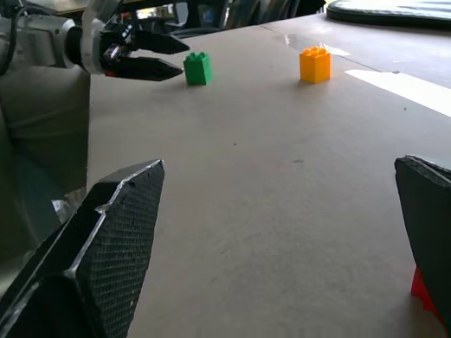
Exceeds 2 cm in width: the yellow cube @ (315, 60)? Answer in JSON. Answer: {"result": true}
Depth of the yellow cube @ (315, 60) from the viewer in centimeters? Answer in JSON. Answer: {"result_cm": 44.6}
